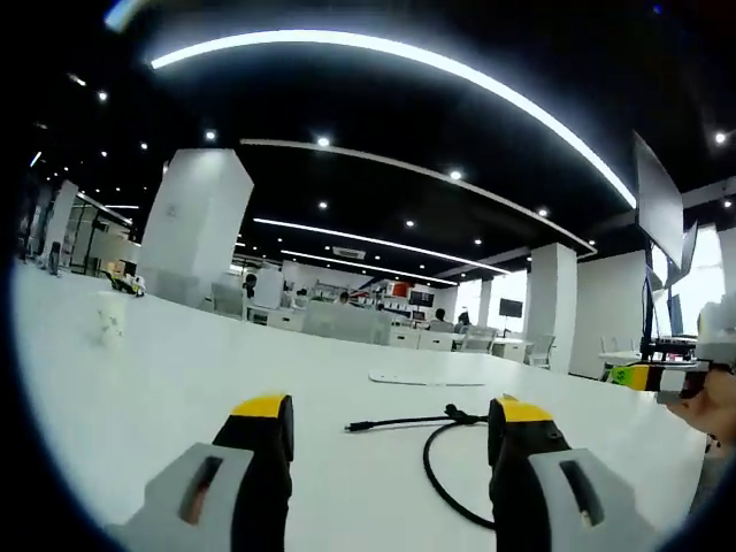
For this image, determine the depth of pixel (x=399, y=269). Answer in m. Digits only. 5.28
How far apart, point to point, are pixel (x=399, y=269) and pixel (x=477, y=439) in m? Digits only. 5.05
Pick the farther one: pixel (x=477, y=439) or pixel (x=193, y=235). pixel (x=193, y=235)
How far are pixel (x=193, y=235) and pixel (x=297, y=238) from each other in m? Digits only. 3.28
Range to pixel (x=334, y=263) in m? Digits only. 5.17
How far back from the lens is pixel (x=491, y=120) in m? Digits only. 1.93
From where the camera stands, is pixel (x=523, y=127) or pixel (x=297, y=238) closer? pixel (x=523, y=127)
